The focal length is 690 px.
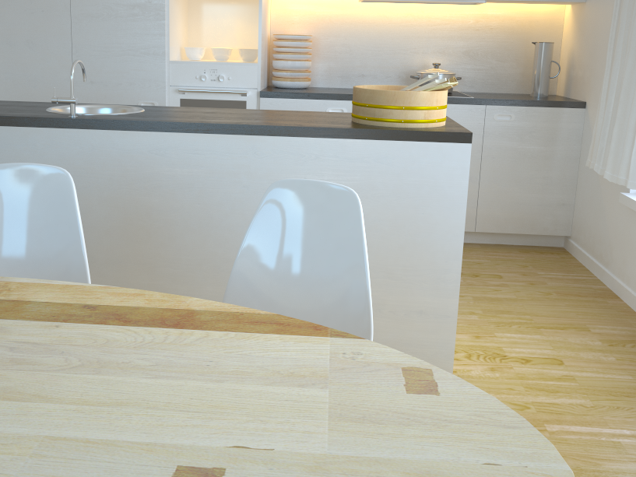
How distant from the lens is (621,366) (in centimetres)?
291

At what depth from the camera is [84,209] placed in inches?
104

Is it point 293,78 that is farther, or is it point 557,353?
point 293,78

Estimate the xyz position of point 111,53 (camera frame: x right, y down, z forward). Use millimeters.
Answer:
(-1300, -1165, 4215)

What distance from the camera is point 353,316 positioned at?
5.75 feet

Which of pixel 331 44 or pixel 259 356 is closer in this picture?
pixel 259 356

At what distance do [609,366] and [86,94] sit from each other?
3.33 metres

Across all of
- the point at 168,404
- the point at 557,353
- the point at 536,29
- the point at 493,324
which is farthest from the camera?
the point at 536,29

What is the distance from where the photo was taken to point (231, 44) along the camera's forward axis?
4744 millimetres

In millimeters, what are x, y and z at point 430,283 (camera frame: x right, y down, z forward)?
(427, 170, 2676)

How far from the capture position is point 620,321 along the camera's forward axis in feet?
11.1

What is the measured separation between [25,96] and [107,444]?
12.9 feet

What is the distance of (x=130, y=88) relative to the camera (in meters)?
4.27

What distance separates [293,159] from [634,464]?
149 centimetres

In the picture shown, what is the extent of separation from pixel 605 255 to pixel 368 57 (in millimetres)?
2018

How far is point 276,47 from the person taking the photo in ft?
14.8

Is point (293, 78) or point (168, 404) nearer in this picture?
point (168, 404)

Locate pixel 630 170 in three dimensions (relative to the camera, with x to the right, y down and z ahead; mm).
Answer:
(1471, -326, 3306)

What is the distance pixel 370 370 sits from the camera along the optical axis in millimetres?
1160

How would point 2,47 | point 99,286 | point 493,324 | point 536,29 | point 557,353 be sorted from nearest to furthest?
point 99,286 → point 557,353 → point 493,324 → point 2,47 → point 536,29

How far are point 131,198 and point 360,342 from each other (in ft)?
5.26

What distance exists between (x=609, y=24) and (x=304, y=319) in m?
3.02

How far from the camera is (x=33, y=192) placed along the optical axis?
190 centimetres
